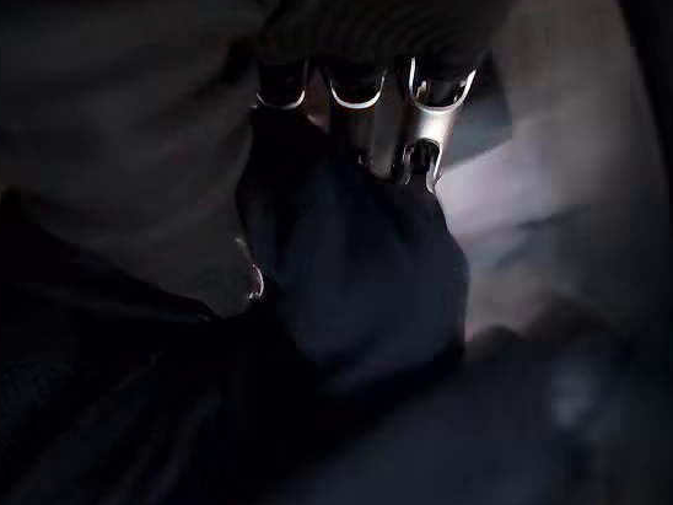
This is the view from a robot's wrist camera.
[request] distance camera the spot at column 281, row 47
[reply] 71 mm
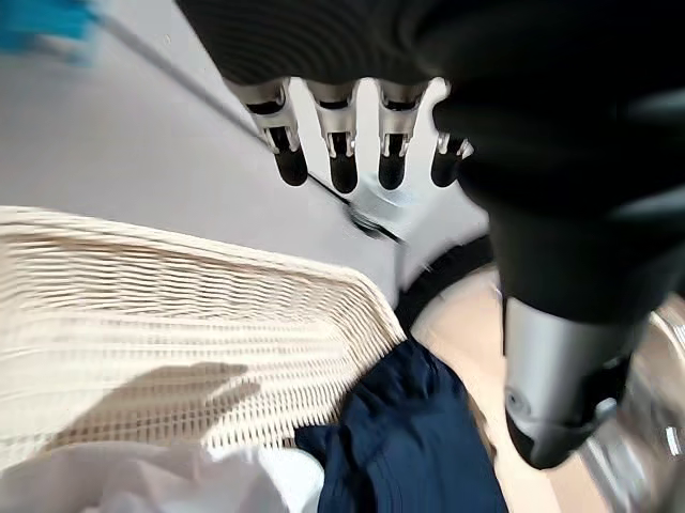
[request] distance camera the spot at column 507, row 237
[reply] 66 mm
